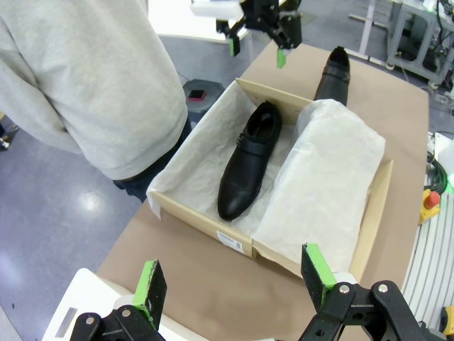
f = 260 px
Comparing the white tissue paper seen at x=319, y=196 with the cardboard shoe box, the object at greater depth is the cardboard shoe box.
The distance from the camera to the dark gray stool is 142.2 centimetres.
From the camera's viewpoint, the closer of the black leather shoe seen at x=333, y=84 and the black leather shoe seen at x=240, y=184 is the black leather shoe seen at x=240, y=184.
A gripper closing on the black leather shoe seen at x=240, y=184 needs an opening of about 7.4 centimetres.
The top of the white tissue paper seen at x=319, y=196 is 13.0 centimetres above the tabletop.
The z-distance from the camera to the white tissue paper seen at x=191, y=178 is 58.0 centimetres.
